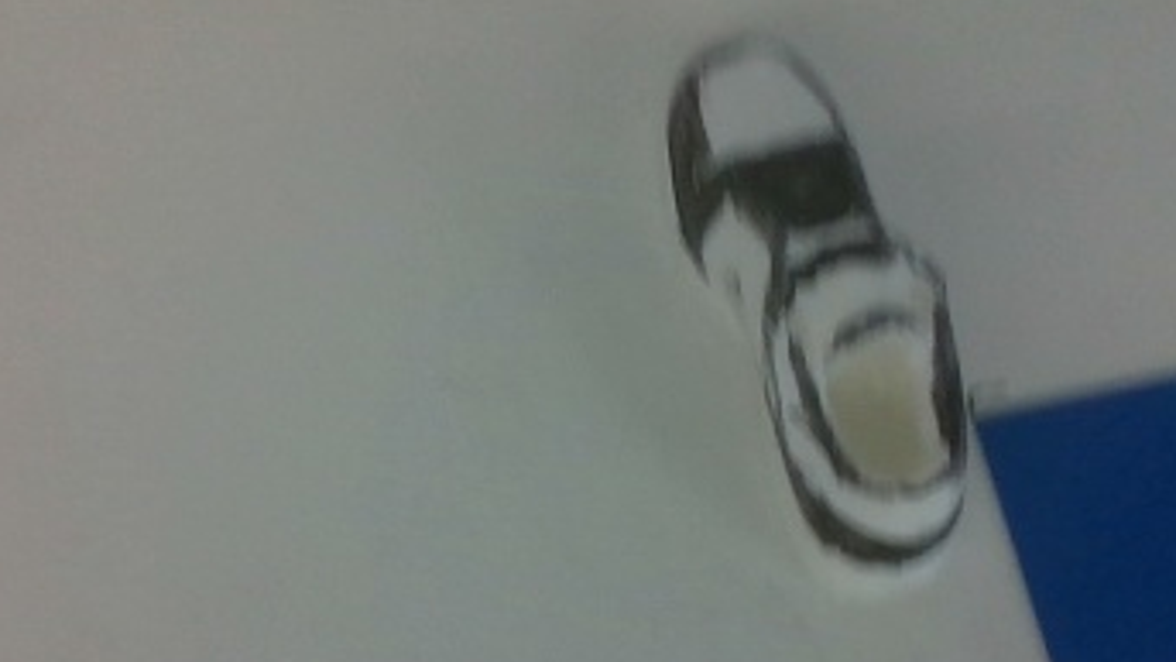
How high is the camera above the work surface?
roughly 41.2 cm
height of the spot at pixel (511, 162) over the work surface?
roughly 0.0 cm
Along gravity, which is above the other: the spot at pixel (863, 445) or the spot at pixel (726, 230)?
the spot at pixel (863, 445)
